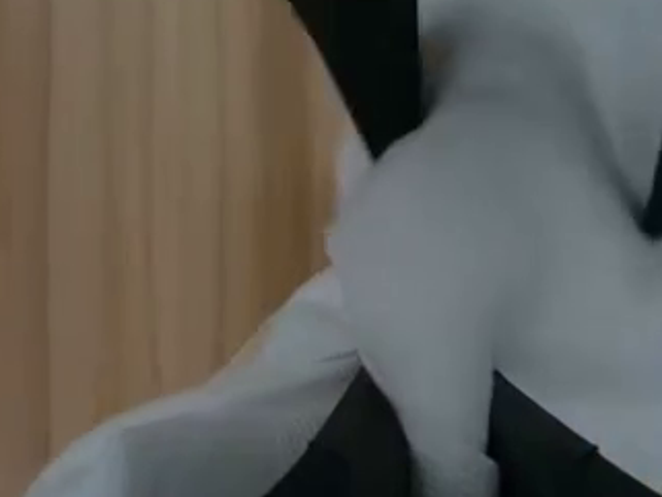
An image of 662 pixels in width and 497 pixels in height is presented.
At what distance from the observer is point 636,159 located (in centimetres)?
16.4

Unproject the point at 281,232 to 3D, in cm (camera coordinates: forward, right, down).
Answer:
(39.2, -2.7, -0.9)

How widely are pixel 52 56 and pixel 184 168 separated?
98 mm

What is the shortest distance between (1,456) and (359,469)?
0.363m

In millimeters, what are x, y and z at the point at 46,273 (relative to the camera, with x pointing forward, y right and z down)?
(385, -156, 14)

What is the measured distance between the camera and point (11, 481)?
1.210 ft

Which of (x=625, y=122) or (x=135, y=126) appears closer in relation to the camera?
(x=625, y=122)

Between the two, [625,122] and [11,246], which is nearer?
[625,122]

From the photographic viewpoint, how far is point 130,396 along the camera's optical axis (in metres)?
0.377

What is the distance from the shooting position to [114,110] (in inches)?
15.68

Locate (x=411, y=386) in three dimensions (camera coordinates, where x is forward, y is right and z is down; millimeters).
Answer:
(90, 11, 19)

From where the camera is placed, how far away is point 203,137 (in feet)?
1.304

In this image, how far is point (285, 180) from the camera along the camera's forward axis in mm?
396

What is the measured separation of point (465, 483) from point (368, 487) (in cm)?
1.9

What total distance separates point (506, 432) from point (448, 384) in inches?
0.53

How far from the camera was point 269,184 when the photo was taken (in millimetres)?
395

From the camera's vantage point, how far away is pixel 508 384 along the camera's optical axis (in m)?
0.093

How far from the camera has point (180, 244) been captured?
0.389 m

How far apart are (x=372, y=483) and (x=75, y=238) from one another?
0.355 metres

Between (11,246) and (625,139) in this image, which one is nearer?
(625,139)
